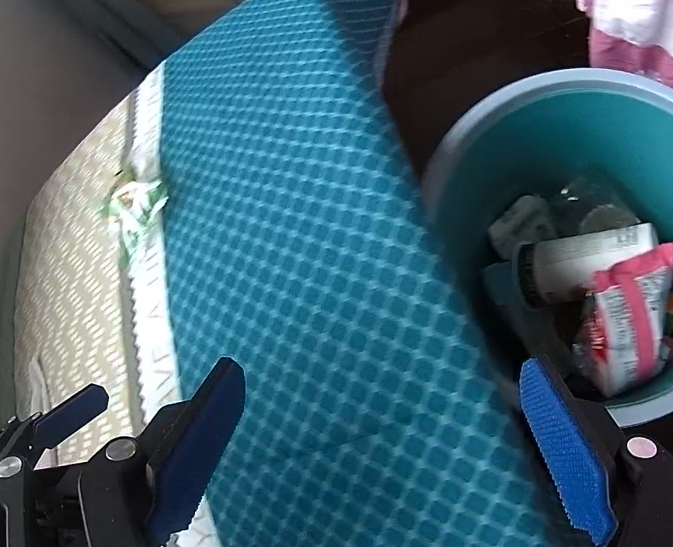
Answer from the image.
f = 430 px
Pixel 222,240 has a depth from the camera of 278 millimetres.
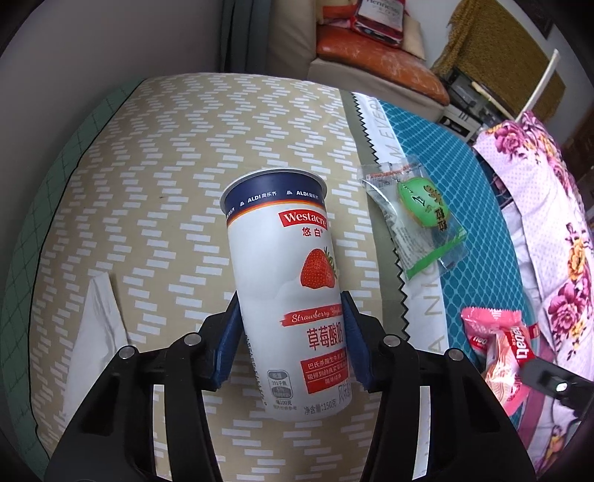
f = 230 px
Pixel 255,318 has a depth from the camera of 88 millimetres.
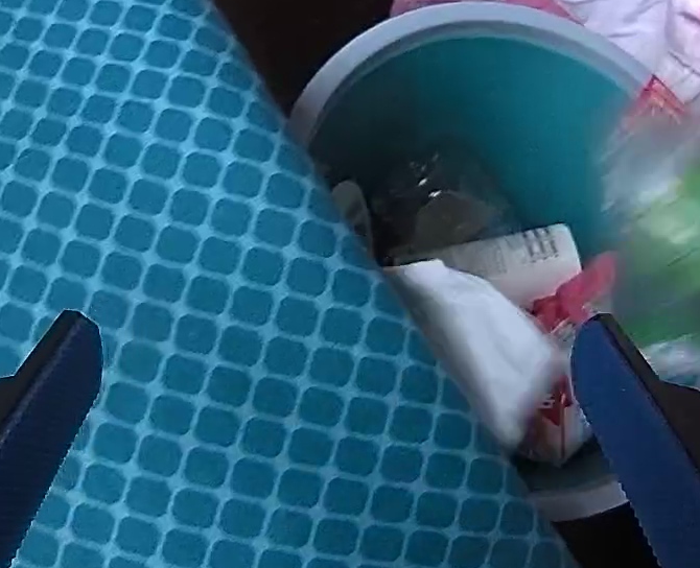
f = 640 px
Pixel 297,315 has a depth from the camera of 174 millimetres.
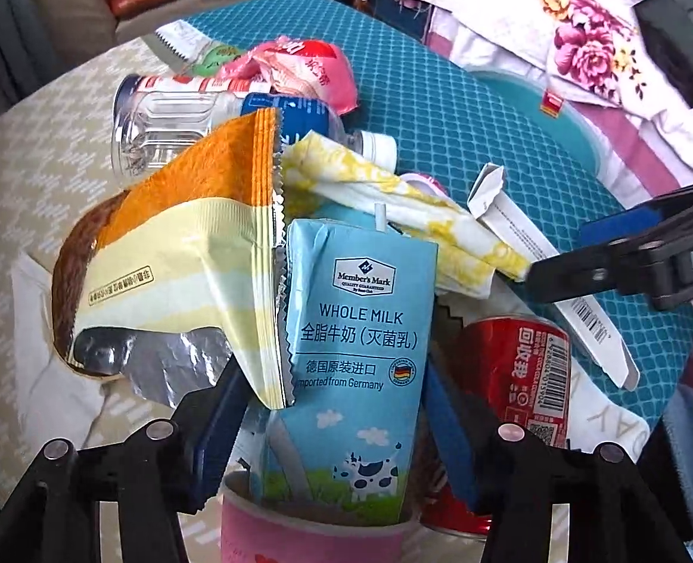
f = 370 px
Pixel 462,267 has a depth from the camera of 161 millimetres.
